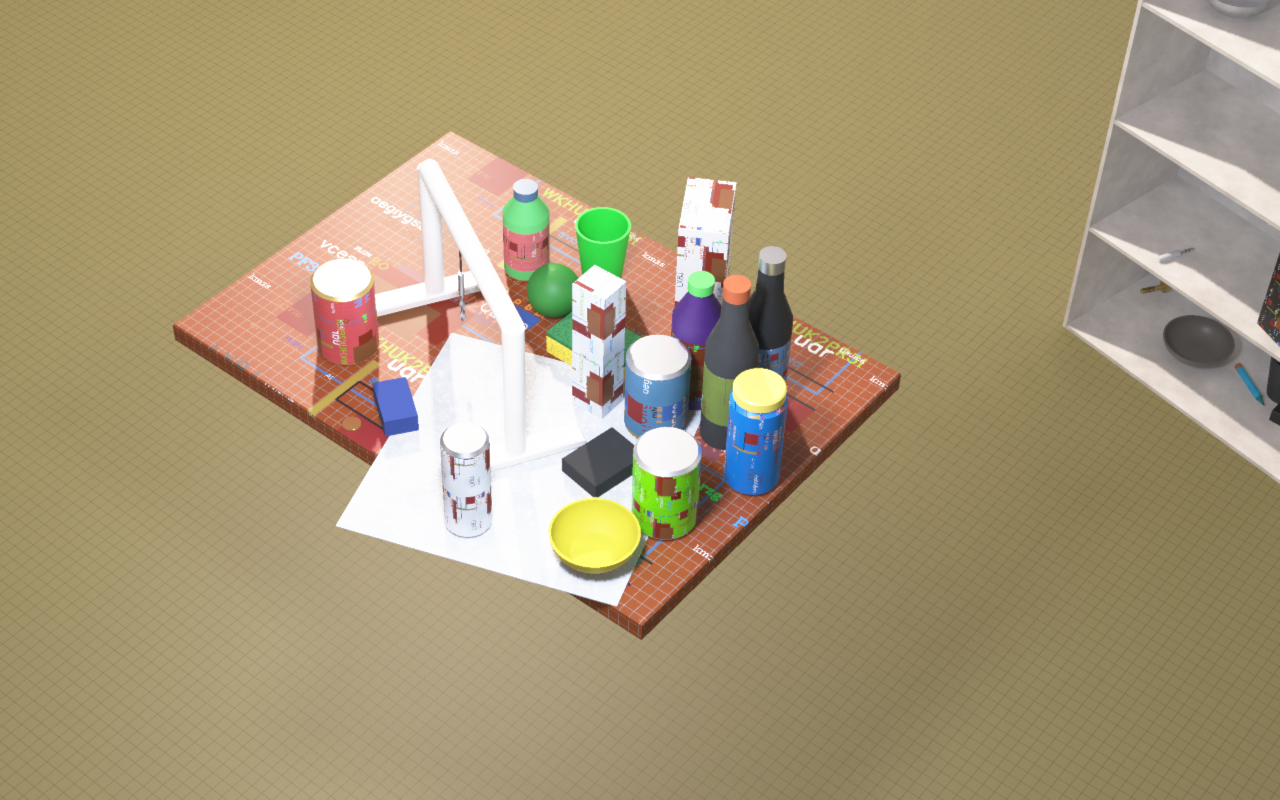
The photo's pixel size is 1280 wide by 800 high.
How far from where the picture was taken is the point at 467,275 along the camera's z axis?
8.502ft

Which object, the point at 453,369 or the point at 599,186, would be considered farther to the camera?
the point at 599,186

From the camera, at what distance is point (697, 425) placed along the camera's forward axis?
243.6cm

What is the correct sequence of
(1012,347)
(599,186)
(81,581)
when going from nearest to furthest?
(81,581)
(1012,347)
(599,186)

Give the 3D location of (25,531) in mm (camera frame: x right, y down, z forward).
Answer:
(-1010, 216, 3434)

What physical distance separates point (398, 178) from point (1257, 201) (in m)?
1.454

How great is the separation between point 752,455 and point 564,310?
0.352m

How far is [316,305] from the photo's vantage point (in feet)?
7.998

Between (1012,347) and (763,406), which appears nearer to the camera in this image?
(763,406)

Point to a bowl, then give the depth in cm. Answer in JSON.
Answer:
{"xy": [594, 534], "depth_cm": 230.7}

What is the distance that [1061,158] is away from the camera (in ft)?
13.796

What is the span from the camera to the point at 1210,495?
356.3 cm

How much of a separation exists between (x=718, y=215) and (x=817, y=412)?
0.849 feet

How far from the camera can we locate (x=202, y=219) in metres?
4.000

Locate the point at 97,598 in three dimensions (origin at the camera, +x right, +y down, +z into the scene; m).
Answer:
(-0.867, 0.317, 3.339)

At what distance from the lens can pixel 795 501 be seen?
352.7 cm

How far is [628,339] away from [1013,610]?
1154 millimetres

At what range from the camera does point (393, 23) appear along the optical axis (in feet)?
14.667
